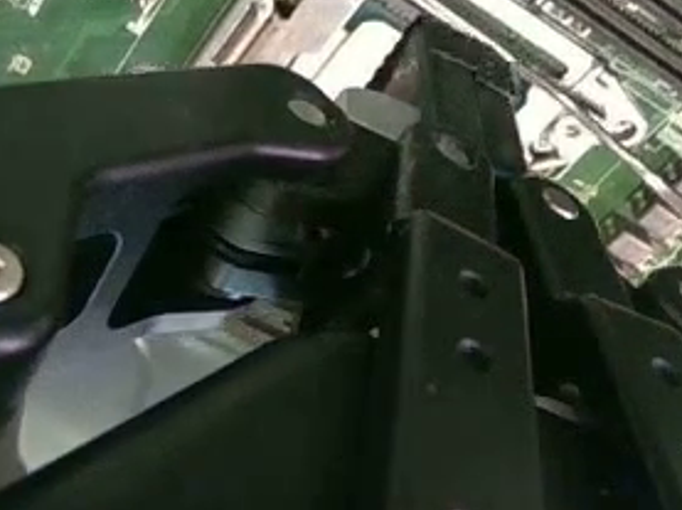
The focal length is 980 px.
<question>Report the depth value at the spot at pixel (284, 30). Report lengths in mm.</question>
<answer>Roughly 203 millimetres from the viewpoint.</answer>
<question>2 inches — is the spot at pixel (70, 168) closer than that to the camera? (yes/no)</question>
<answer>No.</answer>
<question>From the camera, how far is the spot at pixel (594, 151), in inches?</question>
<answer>Its depth is about 9.0 inches.</answer>
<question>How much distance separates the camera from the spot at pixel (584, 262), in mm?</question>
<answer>That's 118 millimetres.</answer>
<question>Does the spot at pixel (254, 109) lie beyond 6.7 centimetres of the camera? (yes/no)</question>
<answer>Yes.</answer>
